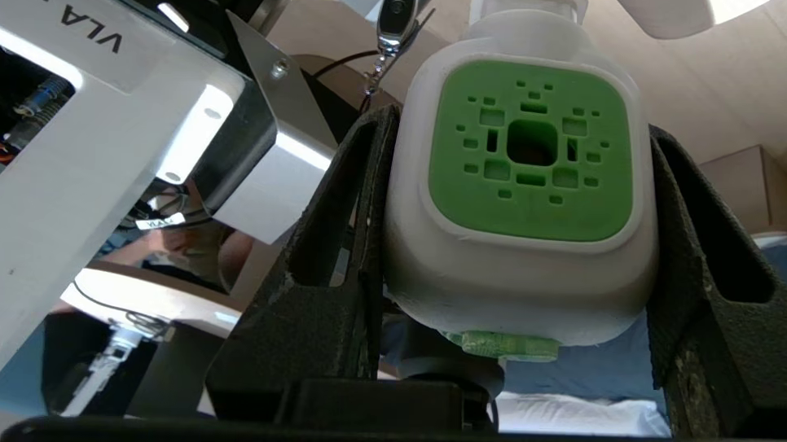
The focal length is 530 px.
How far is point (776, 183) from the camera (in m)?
1.372
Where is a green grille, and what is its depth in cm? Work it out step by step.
Pixel: (531, 180)
Edges: (433, 139), (630, 163)
Size in the image = √((630 − 433)² + (163 − 139)²) = 198 px
True size ≈ 3.6 cm
Distance = focal length × true size / size in the image = 530 × 3.6 / 198 = 9.6 cm
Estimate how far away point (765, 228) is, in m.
1.249
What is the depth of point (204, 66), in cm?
33.2
